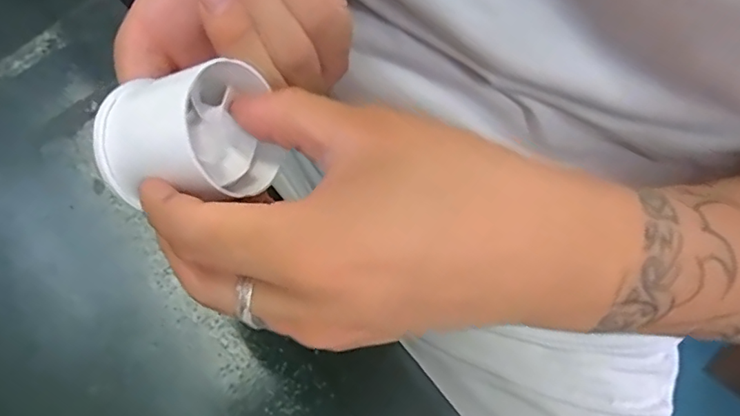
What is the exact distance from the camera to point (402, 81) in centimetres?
32.3

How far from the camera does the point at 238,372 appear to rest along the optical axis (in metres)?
0.292

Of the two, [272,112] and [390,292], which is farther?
[272,112]

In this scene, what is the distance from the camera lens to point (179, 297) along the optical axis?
0.994 feet

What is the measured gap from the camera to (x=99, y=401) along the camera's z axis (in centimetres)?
27.4

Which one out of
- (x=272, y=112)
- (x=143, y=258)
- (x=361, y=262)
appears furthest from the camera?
(x=143, y=258)

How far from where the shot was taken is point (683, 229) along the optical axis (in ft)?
0.627

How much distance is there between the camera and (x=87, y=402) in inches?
10.76

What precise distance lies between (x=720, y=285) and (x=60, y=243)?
0.319 m

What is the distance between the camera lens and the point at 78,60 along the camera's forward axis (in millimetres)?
355

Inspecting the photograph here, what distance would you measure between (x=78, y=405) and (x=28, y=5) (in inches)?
11.38

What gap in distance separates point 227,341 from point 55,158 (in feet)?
0.541

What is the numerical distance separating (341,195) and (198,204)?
4.6 cm

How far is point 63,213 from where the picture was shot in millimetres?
312

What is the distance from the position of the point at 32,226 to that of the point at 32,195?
21 millimetres

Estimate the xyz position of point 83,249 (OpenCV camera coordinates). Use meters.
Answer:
(-0.174, 0.025, 0.306)

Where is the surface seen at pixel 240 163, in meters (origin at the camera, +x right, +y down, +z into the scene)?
(-0.050, -0.017, 0.202)

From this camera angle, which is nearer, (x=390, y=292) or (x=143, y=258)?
(x=390, y=292)

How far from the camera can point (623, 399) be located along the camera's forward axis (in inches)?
17.28

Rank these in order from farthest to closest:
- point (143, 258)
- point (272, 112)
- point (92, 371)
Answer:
point (143, 258) > point (92, 371) > point (272, 112)

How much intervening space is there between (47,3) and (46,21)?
18 mm

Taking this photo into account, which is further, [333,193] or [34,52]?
[34,52]

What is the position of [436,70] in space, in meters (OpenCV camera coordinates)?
(0.033, -0.073, 0.305)
